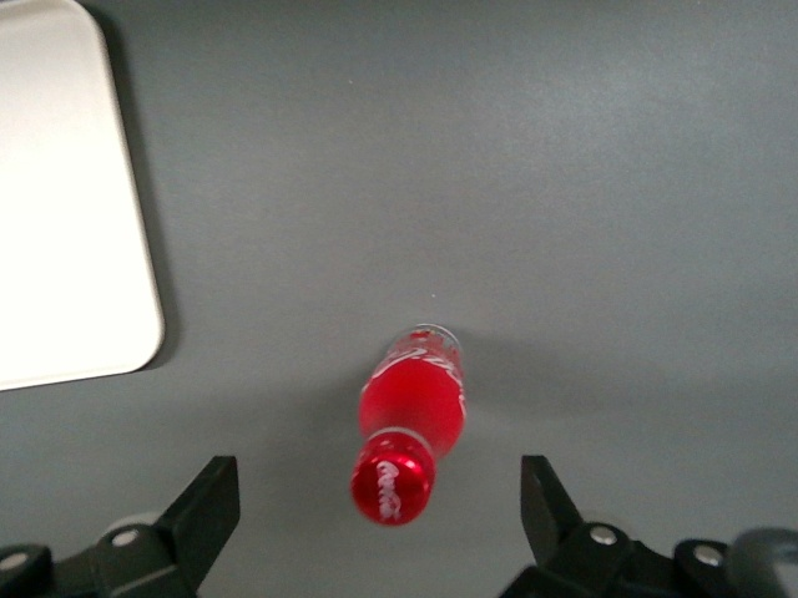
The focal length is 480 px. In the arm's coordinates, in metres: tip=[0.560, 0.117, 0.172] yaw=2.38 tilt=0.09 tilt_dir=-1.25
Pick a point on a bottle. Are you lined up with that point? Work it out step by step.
Bottle: pixel (412, 414)
Going straight down, the gripper lands at: (374, 464)
Error right in the image ≈ 0.010 m
Error up in the image ≈ 0.008 m
Image right, in the arm's axes = (cos(yaw), sin(yaw)) = (cos(2.38), sin(2.38)) = (-0.724, 0.690)
Image up, in the arm's axes = (-sin(yaw), cos(yaw)) = (-0.690, -0.724)
Move = error right · image right + error up · image up = 0.010 · (-0.724, 0.690) + 0.008 · (-0.690, -0.724) = (-0.013, 0.001) m
New position = tip + move = (0.560, 0.117) + (-0.013, 0.001) = (0.547, 0.118) m
Distance to move = √((-0.013)² + 0.001²) = 0.013 m
Lined up (within 0.02 m)? 0.013 < 0.02, so yes
